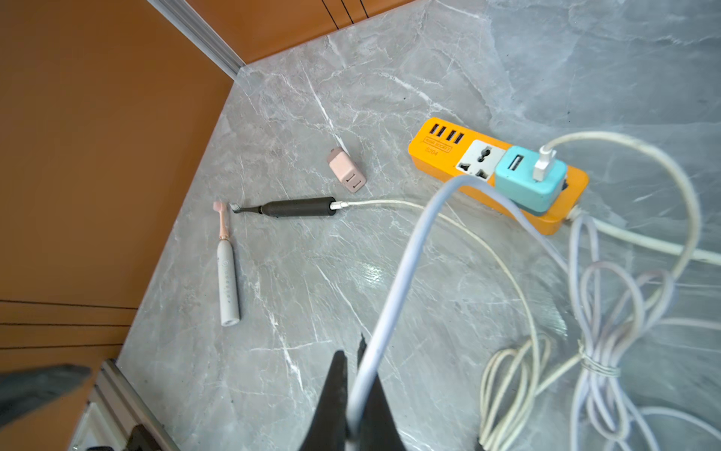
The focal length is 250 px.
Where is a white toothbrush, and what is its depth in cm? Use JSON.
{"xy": [226, 264], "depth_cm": 41.2}
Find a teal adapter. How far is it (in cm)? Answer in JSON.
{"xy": [534, 194], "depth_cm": 18.0}
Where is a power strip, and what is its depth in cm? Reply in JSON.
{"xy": [449, 151], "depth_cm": 26.5}
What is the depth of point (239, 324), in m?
0.38
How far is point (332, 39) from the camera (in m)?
0.50
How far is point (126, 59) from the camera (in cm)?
52.1
